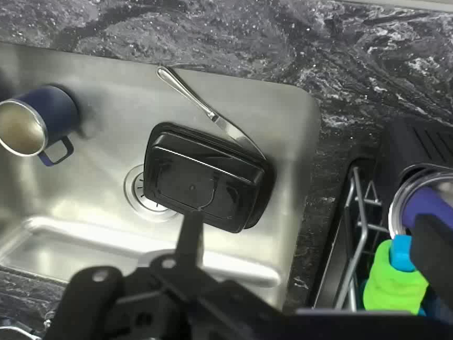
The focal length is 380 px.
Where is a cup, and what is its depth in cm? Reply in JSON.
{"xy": [42, 117], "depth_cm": 58.4}
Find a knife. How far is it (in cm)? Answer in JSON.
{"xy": [213, 114], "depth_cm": 61.3}
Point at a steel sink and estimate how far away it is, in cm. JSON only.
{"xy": [97, 209], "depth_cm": 75.2}
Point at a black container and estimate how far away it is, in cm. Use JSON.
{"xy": [208, 177], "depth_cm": 63.3}
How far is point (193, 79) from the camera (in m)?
0.593
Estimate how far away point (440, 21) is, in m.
0.365
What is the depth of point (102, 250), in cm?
76.7
